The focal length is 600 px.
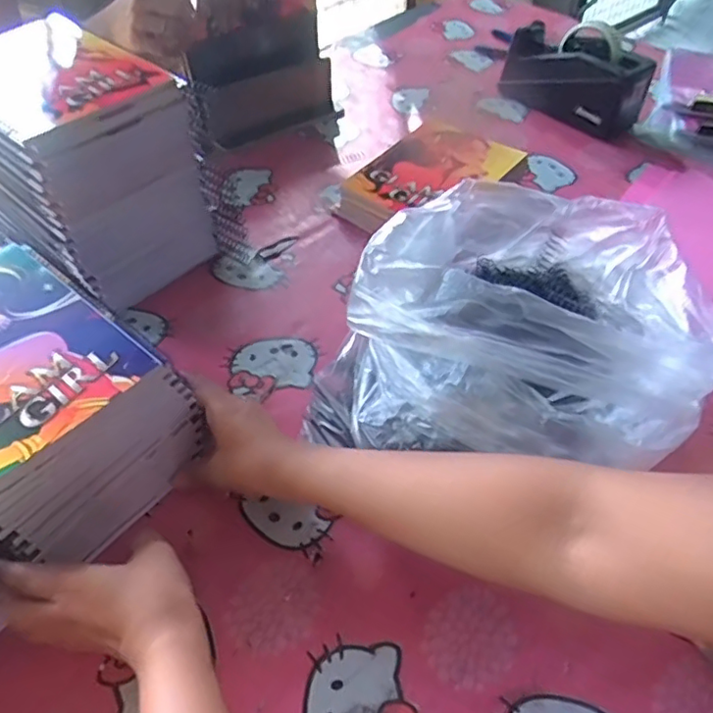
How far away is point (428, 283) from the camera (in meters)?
0.403

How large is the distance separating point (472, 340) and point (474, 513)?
11.5 centimetres

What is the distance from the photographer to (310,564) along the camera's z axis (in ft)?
1.481

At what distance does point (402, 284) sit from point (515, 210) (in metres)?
0.221

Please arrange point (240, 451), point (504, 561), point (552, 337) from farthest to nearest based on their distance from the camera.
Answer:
point (240, 451), point (552, 337), point (504, 561)

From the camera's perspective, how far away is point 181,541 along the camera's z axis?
463mm

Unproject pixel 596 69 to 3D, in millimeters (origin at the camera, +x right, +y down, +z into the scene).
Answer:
(330, -395, 825)

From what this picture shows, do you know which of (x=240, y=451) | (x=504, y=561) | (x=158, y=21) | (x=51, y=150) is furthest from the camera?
(x=158, y=21)

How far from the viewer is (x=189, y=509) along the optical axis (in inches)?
18.83

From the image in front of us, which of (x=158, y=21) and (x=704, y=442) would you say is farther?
(x=158, y=21)

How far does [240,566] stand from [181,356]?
8.77 inches

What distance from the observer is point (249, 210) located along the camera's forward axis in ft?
2.434

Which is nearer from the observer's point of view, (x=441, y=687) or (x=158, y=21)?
(x=441, y=687)

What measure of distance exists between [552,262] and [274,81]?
497 mm

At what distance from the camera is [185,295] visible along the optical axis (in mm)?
646

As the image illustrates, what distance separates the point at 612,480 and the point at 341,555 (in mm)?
223

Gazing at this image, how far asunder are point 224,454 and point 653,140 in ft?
2.528

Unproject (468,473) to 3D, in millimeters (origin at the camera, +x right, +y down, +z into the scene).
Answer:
(67, 70, 357)

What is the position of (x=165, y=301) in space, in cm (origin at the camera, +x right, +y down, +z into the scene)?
(-20.1, -5.8, 63.8)

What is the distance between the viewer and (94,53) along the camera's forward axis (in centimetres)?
56.6

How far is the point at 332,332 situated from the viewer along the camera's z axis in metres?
0.604

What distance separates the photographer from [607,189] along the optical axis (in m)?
0.792

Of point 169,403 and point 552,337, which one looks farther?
point 169,403
